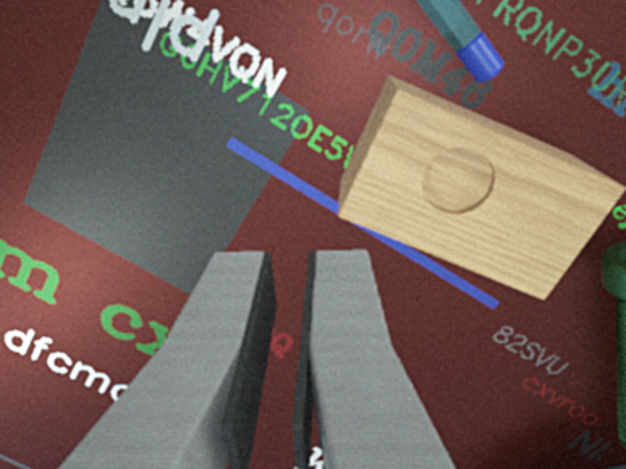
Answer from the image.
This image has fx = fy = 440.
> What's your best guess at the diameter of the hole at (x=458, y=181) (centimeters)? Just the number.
2.1
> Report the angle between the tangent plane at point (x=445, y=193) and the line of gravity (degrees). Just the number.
90
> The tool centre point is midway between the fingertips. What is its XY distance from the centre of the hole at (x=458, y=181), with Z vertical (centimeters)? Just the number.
4.3
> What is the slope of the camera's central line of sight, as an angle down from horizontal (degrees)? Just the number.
63
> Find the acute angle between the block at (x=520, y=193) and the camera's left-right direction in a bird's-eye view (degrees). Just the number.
22
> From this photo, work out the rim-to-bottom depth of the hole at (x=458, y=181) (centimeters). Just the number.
0.3
